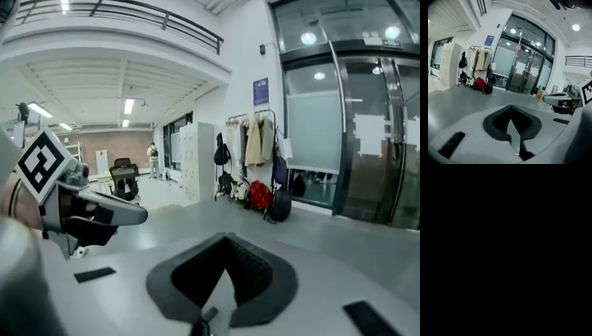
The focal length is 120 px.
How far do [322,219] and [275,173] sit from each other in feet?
3.479

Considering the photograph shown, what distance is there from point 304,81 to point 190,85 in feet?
8.727

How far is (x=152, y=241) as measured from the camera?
1.330 meters

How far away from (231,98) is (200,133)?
3.283 feet

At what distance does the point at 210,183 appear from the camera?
302.5cm

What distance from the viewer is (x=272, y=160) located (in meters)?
1.632

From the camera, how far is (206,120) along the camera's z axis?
3.119 meters

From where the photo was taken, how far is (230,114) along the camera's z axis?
8.062 feet

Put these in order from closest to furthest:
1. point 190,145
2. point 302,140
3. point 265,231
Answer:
point 265,231 → point 302,140 → point 190,145

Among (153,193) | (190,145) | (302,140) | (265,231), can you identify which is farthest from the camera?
(153,193)

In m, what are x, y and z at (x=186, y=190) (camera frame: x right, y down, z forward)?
(-0.653, 0.612, 3.342)

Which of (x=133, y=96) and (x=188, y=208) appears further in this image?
(x=133, y=96)

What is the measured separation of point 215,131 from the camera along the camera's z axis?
114.03 inches

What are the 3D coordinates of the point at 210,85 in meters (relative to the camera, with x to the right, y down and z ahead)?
(-0.019, -2.026, 2.735)

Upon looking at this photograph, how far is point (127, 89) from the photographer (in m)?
2.688

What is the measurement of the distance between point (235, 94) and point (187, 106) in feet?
6.736

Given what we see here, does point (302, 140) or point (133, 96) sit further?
point (133, 96)

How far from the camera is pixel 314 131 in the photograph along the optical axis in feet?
5.095

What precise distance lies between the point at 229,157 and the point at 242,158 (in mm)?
648

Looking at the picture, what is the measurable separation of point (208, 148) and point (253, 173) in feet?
4.047

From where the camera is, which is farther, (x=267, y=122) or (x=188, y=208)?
(x=188, y=208)

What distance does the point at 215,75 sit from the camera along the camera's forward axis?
2145mm

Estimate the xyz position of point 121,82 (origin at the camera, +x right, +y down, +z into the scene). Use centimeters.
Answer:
(-193.6, -181.4, 212.5)
